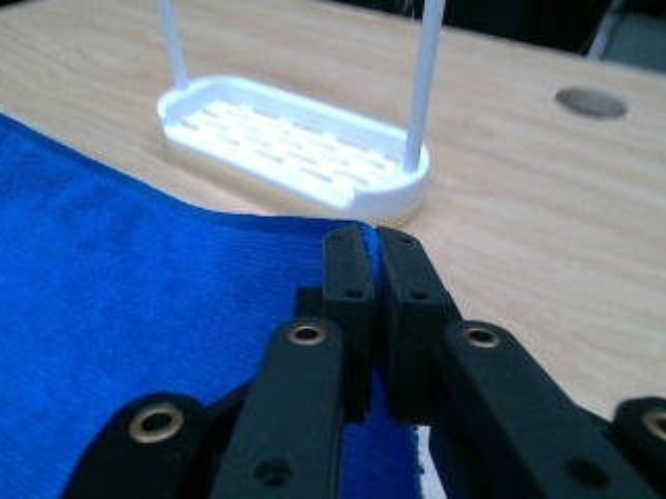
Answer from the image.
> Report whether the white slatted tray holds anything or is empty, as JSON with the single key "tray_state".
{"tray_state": "empty"}
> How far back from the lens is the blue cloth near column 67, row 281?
19.7 centimetres
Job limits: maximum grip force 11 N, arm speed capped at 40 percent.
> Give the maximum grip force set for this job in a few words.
11 N
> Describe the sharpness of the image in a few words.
Slightly soft and blurry
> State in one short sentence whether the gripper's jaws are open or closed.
The gripper's jaws are closed.
